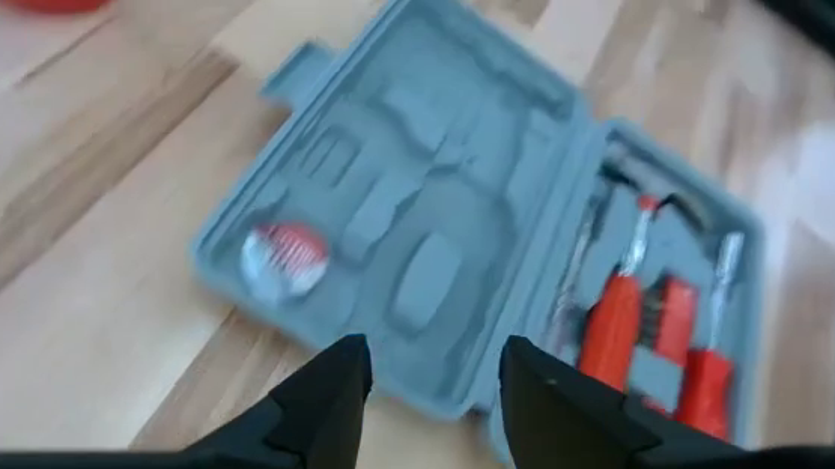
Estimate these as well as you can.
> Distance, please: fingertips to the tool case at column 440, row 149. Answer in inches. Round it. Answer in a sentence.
The Euclidean distance from the gripper fingertips to the tool case at column 440, row 149 is 6 in.
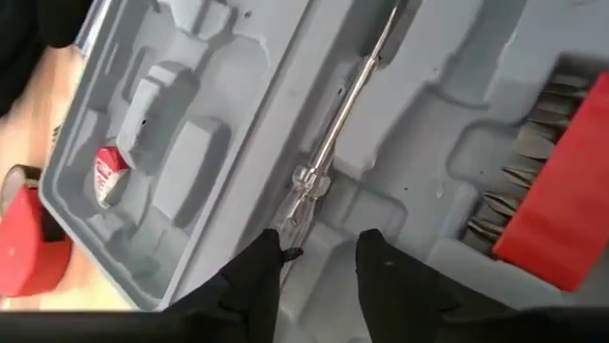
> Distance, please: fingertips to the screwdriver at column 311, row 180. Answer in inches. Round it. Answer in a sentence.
The Euclidean distance from the gripper fingertips to the screwdriver at column 311, row 180 is 1 in.
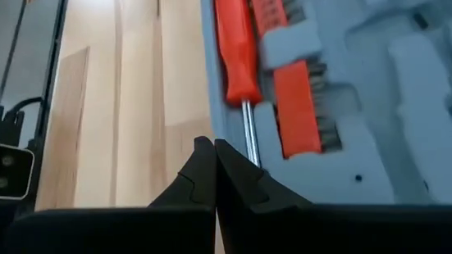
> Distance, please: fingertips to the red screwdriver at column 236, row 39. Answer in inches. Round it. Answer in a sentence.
The Euclidean distance from the gripper fingertips to the red screwdriver at column 236, row 39 is 3 in.
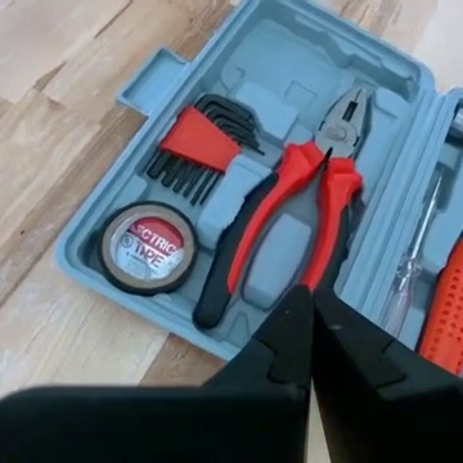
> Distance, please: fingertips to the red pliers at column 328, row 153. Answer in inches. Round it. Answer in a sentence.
The Euclidean distance from the gripper fingertips to the red pliers at column 328, row 153 is 5 in.
